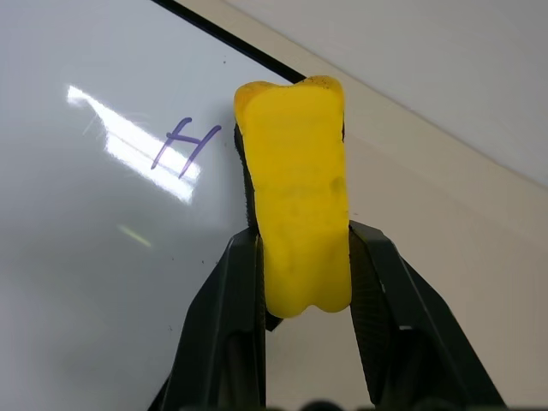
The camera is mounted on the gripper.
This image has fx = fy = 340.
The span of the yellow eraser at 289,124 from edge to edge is 0.027 metres.
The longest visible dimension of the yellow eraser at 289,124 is 0.062 metres.
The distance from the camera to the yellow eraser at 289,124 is 0.092 metres.
